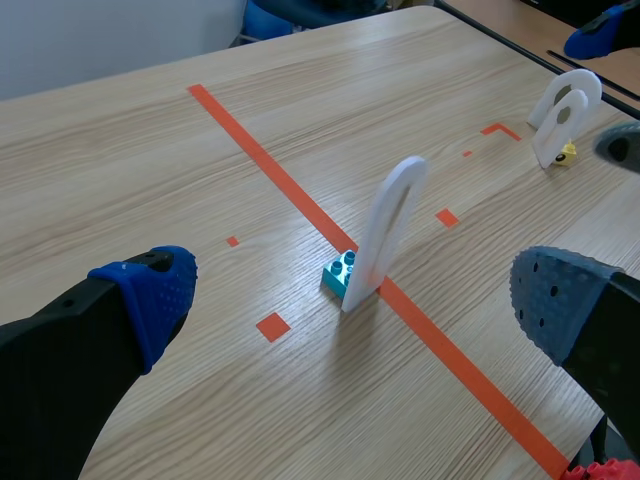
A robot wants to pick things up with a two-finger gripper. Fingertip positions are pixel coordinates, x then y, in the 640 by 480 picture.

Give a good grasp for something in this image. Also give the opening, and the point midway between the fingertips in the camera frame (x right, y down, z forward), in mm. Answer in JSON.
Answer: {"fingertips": [[355, 234], [435, 175]], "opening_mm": 86, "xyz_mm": [49, -30, 257]}

